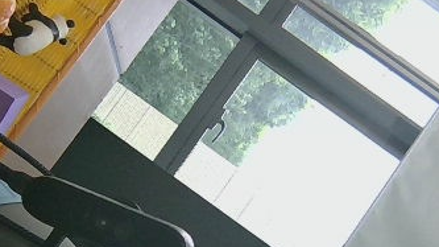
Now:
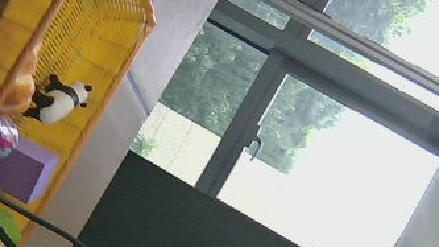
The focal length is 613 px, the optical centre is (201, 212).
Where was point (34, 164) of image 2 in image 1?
[4, 96]
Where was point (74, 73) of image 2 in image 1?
[55, 6]
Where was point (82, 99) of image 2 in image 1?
[62, 35]
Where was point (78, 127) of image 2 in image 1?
[53, 66]
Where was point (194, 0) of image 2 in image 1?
out of view
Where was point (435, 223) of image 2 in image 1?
[388, 223]
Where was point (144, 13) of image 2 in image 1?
out of view
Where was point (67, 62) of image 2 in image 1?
out of view
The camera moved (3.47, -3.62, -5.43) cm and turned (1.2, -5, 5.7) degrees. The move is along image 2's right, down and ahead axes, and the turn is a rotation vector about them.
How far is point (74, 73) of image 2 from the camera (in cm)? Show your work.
Match in image 1: (55, 6)
Lens distortion: small
Without the rotation = (55, 6) rotated by (-1.2, 5, -5.7) degrees = (93, 36)
Parallax in y = 36 - 73 = -37 px
Pixels from centre = 36 - 212 = -176 px
Depth = (focal length * move down - pixels from centre * move ahead) / parallax = (613 * (-3.62) - (-176) * (-5.43)) / (-37) = (-2219.06 - 955.68) / (-37) = -3174.74 / (-37) = 85.8 cm
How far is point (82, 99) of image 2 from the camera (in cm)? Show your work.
Match in image 1: (62, 35)
Lens distortion: small
Without the rotation = (62, 35) rotated by (-1.2, 5, -5.7) degrees = (102, 63)
Parallax in y = 63 - 99 = -36 px
Pixels from centre = 63 - 212 = -149 px
Depth = (focal length * move down - pixels from centre * move ahead) / parallax = (613 * (-3.62) - (-149) * (-5.43)) / (-36) = (-2219.06 - 809.07) / (-36) = -3028.13 / (-36) = 84.1 cm
